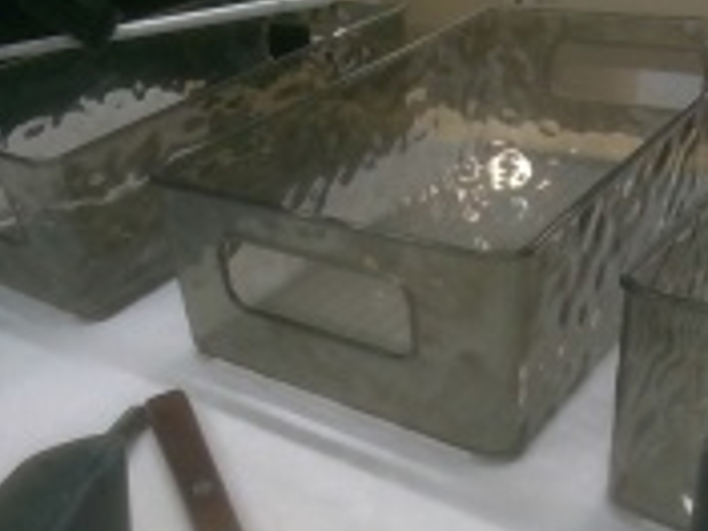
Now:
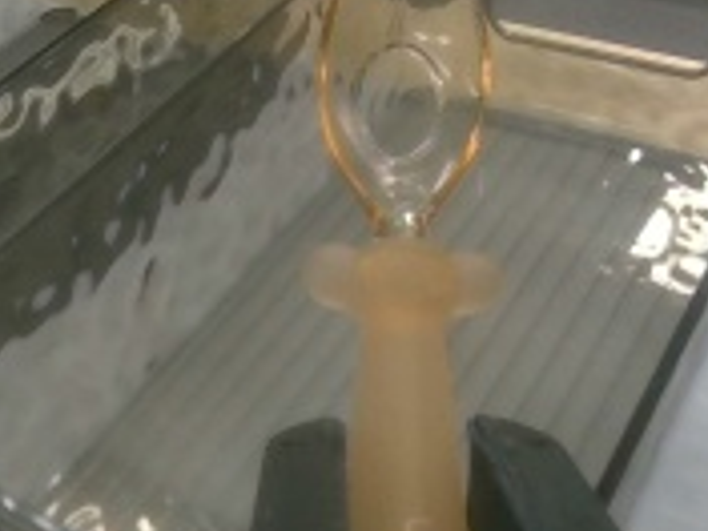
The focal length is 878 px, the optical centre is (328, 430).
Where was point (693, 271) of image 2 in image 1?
hidden
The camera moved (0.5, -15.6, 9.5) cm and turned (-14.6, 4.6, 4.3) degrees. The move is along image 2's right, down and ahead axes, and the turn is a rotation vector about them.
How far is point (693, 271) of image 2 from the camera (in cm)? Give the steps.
Same point in image 1: hidden, so can't triangulate
Depth ≈ 28.6 cm
